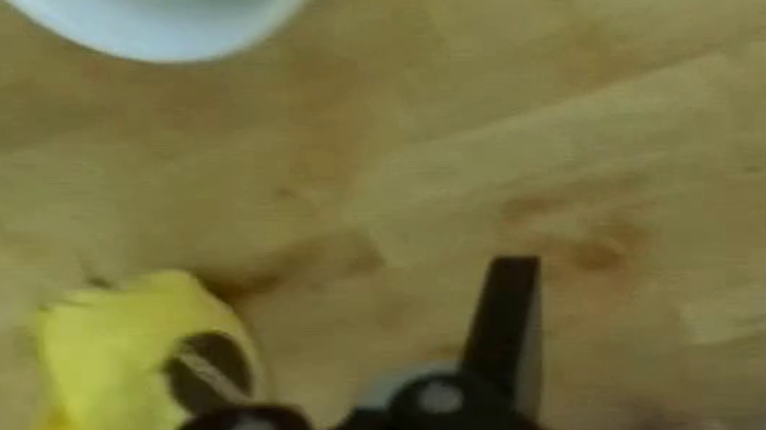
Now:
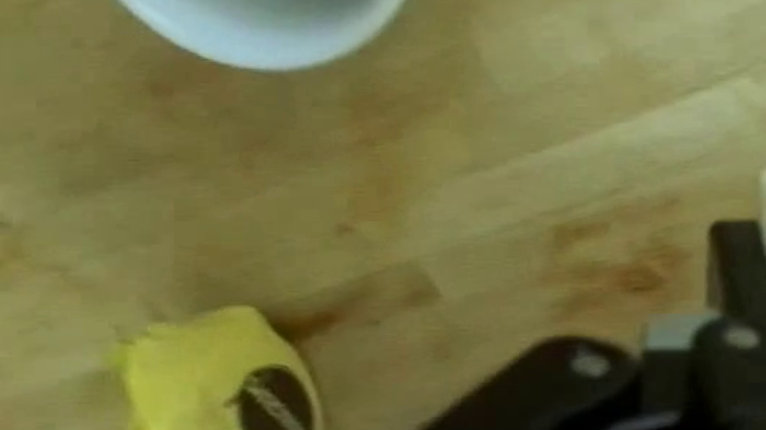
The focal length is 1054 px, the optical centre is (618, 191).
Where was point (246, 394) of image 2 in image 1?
[175, 361]
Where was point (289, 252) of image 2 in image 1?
[231, 214]
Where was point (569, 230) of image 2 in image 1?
[529, 204]
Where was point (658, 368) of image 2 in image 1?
on the gripper
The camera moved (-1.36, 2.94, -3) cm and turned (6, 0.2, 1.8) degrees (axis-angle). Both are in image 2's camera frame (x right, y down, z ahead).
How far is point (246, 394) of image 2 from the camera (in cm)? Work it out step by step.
Same point in image 1: (175, 361)
Lens distortion: small
With the camera's turn undone = (175, 361) rotated by (-6, -0.2, -1.8) degrees = (168, 491)
Disparity in y = 491 - 394 = 97 px
Pixels from centre = 491 - 191 = 300 px
Depth = (focal length * move down - pixels from centre * move ahead) / disparity = (1054 * 2.94 - 300 * (-3)) / 97 = (3098.76 - (-900)) / 97 = 3998.76 / 97 = 41.2 cm
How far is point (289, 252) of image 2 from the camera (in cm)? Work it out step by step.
Same point in image 1: (231, 214)
Lens distortion: small
With the camera's turn undone = (231, 214) rotated by (-6, -0.2, -1.8) degrees = (226, 338)
Disparity in y = 338 - 252 = 86 px
Pixels from centre = 338 - 191 = 147 px
Depth = (focal length * move down - pixels from centre * move ahead) / disparity = (1054 * 2.94 - 147 * (-3)) / 86 = (3098.76 - (-441)) / 86 = 3539.76 / 86 = 41.2 cm
